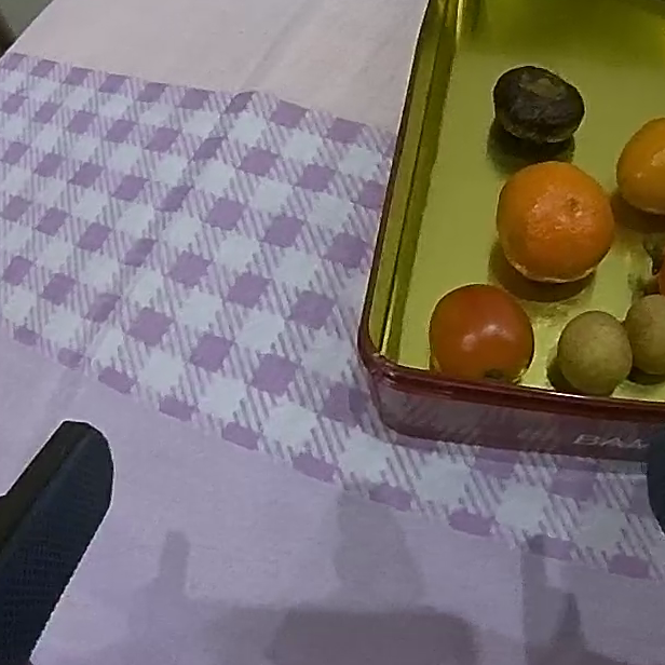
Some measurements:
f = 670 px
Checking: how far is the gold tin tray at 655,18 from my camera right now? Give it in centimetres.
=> about 30.1 centimetres
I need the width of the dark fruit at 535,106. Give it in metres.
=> about 0.036 metres
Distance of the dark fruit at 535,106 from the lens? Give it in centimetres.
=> about 24.3 centimetres
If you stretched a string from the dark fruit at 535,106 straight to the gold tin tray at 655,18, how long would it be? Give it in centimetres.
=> about 11.5 centimetres
